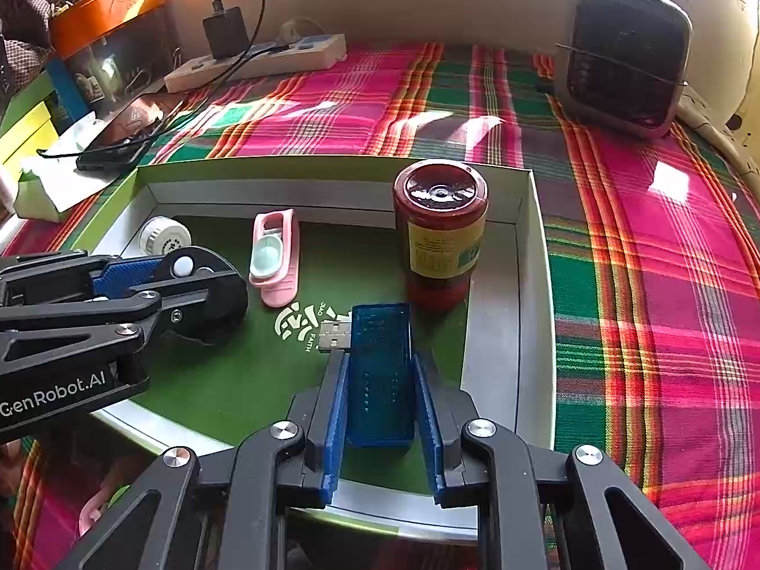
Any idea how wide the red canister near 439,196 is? 2.8 cm
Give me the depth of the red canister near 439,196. 10.9 cm
